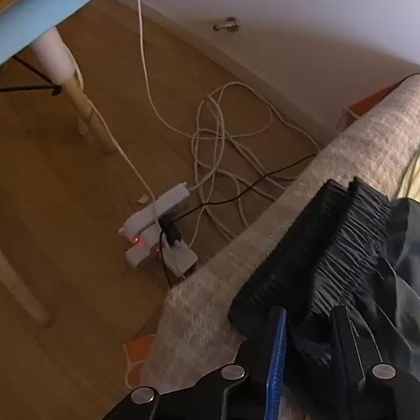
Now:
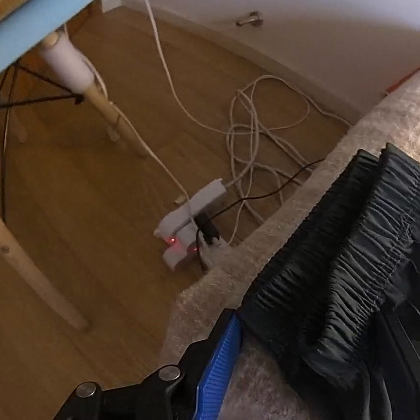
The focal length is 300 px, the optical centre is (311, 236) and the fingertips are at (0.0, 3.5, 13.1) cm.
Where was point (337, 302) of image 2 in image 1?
[319, 298]
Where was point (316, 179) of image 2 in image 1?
[288, 197]
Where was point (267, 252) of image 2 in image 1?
[249, 259]
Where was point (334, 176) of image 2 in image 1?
[306, 198]
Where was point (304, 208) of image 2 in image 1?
[280, 224]
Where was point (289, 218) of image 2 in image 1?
[268, 231]
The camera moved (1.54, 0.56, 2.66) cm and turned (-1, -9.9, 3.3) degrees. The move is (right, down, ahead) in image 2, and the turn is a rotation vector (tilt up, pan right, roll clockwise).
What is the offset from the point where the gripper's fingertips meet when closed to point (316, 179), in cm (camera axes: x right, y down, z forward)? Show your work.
Match in image 1: (288, 197)
Lens distortion: small
Corrected for the turn = (288, 197) rotated by (1, 9.9, -3.3) degrees = (338, 192)
Disparity in x = 338 - 316 = 22 px
Pixels from centre = 338 - 311 = 27 px
Depth = (focal length * move right - pixels from centre * move ahead) / disparity = (300 * 1.54 - 27 * 2.66) / 22 = (462 - 71.82) / 22 = 390.18 / 22 = 17.7 cm
Right of the camera = (x - centre x) * depth / focal length = (316 - 311) * 17.7 / 300 = 0.3 cm
Down from the camera = (y - centre y) * depth / focal length = (179 - 236) * 17.7 / 300 = -3.4 cm
From the fingertips = (right, down, depth) - fingertips = (0.3, -3.4, 17.7) - (0.0, 3.5, 13.1) = (0.3, -6.9, 4.6) cm
Between the fingers? no
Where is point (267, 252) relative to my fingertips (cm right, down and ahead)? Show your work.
Match in image 1: (249, 259)
Lens distortion: small
Corrected for the turn = (249, 259) rotated by (1, 9.9, -3.3) degrees = (303, 255)
Disparity in x = 303 - 267 = 36 px
Pixels from centre = 303 - 311 = -8 px
Depth = (focal length * move right - pixels from centre * move ahead) / disparity = (300 * 1.54 - (-8) * 2.66) / 36 = (462 - (-21.28)) / 36 = 483.28 / 36 = 13.4 cm
Right of the camera = (x - centre x) * depth / focal length = (267 - 311) * 13.4 / 300 = -2.0 cm
Down from the camera = (y - centre y) * depth / focal length = (252 - 236) * 13.4 / 300 = 0.7 cm
From the fingertips = (right, down, depth) - fingertips = (-2.0, 0.7, 13.4) - (0.0, 3.5, 13.1) = (-2.0, -2.8, 0.3) cm
Between the fingers? no
